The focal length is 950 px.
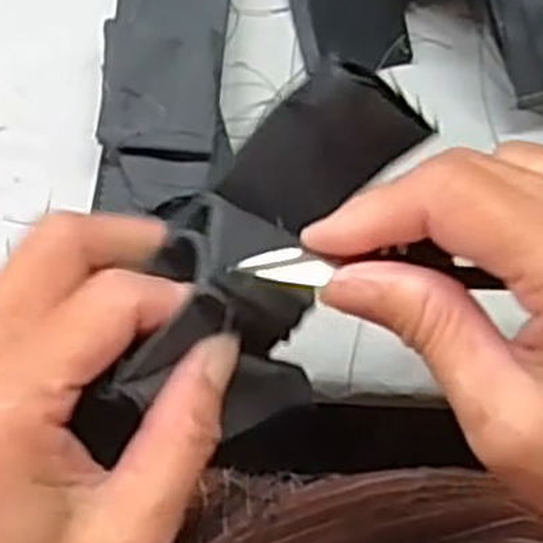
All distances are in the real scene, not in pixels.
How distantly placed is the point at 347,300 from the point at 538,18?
0.17m

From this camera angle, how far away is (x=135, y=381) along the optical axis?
0.25 m

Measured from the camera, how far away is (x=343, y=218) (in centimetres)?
23.4

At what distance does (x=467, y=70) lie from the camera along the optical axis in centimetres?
38.5

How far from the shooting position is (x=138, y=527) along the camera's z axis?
0.776ft

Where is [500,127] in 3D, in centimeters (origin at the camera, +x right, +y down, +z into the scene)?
(9.4, -5.9, 38.0)

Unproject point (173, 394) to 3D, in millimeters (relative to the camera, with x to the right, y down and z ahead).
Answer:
(-25, 31, 253)

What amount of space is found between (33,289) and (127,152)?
139 mm

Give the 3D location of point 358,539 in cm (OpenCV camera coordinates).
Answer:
(3.3, 10.1, 37.2)

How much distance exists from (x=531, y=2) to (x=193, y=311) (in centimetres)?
18.6

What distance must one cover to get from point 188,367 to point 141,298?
0.03 m

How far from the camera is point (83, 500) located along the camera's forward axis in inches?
9.36

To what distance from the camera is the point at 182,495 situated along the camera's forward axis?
245 millimetres

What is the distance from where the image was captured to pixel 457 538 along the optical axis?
0.36m

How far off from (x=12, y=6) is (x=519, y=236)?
0.900 ft

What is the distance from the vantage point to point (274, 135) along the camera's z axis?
0.26 m

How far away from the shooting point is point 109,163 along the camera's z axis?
38.4 cm
